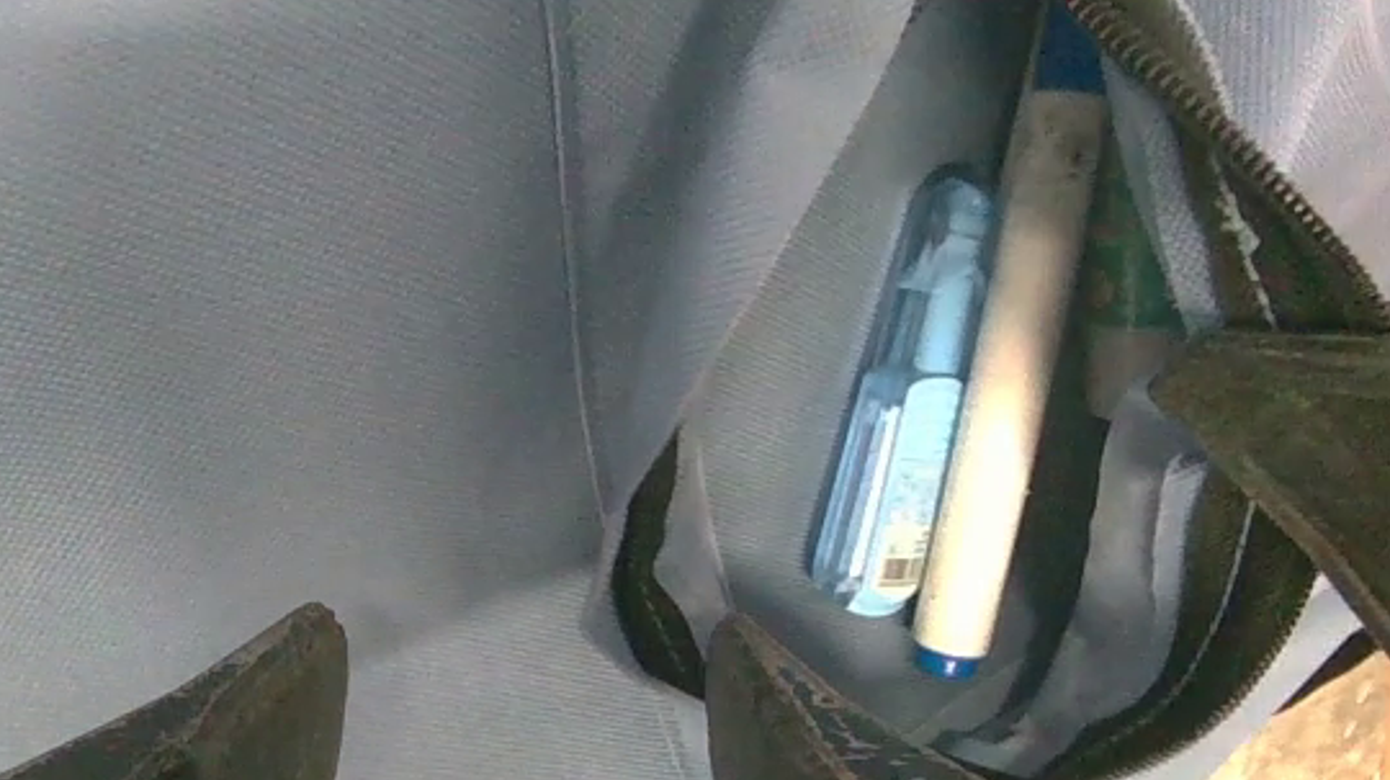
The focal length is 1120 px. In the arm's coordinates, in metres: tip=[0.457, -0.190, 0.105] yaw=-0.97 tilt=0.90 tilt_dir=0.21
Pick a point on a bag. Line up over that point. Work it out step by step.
Bag: pixel (142, 263)
Going straight down, the gripper lands at: (445, 597)
Gap right in the image ≈ -0.046 m
Gap up in the image ≈ 0.048 m
Image right, in the arm's axes = (cos(yaw), sin(yaw)) = (cos(-0.97), sin(-0.97)) = (0.565, -0.825)
Image up, in the arm's axes = (-sin(yaw), cos(yaw)) = (0.825, 0.565)
Move = gap right × image right + gap up × image up = -0.046 × (0.565, -0.825) + 0.048 × (0.825, 0.565) = (0.014, 0.065) m
Goal = tip + move = (0.457, -0.190) + (0.014, 0.065) = (0.471, -0.125) m
Distance to move = √(0.014² + 0.065²) = 0.066 m
Lined up to begin with (within 0.02 m)? 0.066 ≥ 0.02, so no
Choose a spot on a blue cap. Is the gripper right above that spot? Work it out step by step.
Blue cap: pixel (945, 665)
Going straight down, the gripper lands at: (445, 597)
Gap right in the image ≈ 0.102 m
Gap up in the image ≈ -0.019 m
Image right, in the arm's axes = (cos(yaw), sin(yaw)) = (cos(-0.97), sin(-0.97)) = (0.565, -0.825)
Image up, in the arm's axes = (-sin(yaw), cos(yaw)) = (0.825, 0.565)
Move = gap right × image right + gap up × image up = 0.102 × (0.565, -0.825) + (-0.019) × (0.825, 0.565) = (0.042, -0.095) m
Goal = tip + move = (0.457, -0.190) + (0.042, -0.095) = (0.499, -0.285) m
Distance to move = √(0.042² + (-0.095)²) = 0.104 m
Lined up (within 0.02 m)? 0.104 ≥ 0.02, so no
